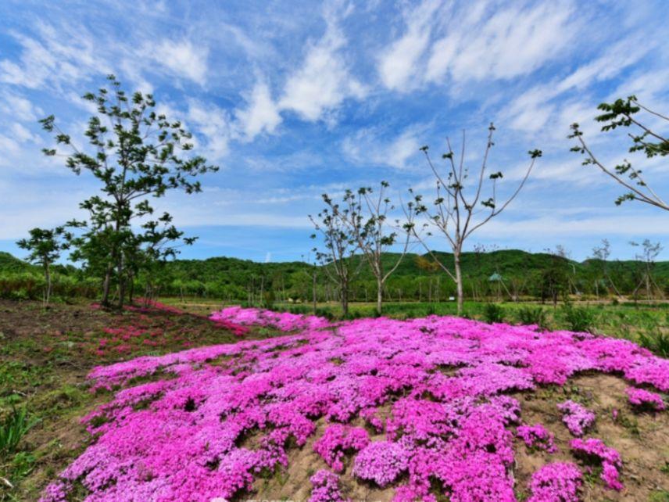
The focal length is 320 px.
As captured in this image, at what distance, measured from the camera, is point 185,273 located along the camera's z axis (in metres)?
68.7

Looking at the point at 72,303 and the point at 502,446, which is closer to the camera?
the point at 502,446

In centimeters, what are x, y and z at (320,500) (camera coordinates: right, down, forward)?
(-16, 287, 371)

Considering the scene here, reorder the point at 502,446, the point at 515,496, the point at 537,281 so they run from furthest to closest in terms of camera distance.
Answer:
the point at 537,281, the point at 502,446, the point at 515,496

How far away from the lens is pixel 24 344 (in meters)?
12.3

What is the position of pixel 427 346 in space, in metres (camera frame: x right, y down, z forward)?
(2.28, 2.35, 7.97)

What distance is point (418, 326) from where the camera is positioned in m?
10.5

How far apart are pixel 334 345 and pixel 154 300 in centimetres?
4044

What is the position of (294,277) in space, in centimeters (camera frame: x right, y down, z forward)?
(-897, 618, 7150)

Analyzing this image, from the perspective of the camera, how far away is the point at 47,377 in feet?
33.0

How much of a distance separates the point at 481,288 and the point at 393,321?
59.4 meters

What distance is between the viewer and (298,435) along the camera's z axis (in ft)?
16.2

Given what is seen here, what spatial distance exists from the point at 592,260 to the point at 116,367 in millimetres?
83392

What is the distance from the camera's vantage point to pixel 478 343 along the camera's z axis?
26.1 ft

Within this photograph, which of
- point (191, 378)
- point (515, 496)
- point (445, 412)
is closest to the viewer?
point (515, 496)

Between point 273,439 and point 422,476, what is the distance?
2.23m

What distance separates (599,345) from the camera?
6.62 m

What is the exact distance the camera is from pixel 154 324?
18.8 meters

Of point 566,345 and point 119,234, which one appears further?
point 119,234

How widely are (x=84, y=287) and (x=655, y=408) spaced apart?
39485 millimetres

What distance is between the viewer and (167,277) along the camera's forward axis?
29609 millimetres

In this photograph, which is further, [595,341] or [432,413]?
[595,341]

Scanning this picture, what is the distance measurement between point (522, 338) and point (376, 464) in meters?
5.65
